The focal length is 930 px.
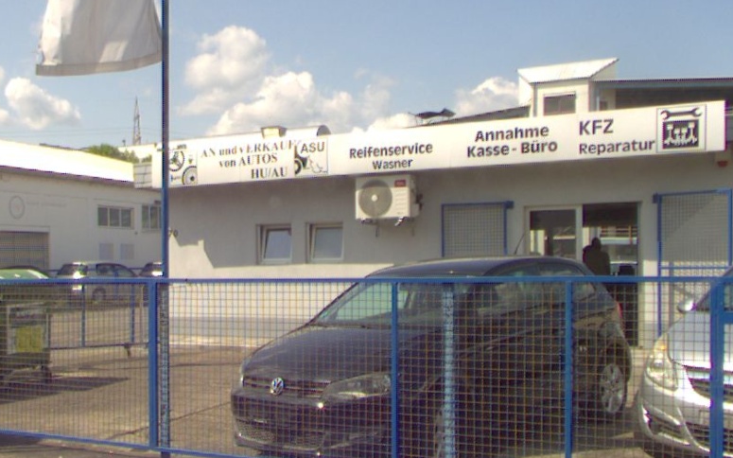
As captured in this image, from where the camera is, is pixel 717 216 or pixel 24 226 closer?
pixel 717 216

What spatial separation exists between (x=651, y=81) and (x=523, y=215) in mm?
65521

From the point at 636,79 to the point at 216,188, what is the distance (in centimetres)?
6459

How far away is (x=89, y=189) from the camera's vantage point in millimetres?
33658

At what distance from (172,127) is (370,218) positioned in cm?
890

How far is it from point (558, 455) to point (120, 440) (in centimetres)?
349

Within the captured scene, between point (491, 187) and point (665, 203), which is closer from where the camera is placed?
point (665, 203)

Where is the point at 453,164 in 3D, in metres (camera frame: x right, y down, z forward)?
(1.24, -0.93, 14.49)

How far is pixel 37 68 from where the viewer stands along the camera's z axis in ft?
18.7

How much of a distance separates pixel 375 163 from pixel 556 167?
267 centimetres

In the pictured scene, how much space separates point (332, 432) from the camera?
20.0ft

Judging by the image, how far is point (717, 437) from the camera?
6046 mm

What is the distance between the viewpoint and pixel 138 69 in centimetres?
634

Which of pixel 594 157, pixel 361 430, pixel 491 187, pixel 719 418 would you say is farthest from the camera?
pixel 491 187

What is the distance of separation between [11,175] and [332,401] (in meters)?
27.0

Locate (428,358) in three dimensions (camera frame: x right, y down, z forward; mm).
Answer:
(341, 721, 5493)

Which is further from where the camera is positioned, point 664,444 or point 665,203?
point 665,203

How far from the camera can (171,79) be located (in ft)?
20.5

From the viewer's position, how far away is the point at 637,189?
1423 cm

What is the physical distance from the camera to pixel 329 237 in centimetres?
1612

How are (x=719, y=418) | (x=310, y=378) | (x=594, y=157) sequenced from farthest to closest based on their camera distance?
1. (x=594, y=157)
2. (x=310, y=378)
3. (x=719, y=418)

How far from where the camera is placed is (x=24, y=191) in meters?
30.3

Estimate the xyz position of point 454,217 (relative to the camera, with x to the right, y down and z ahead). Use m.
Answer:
(1.32, -0.17, 15.15)
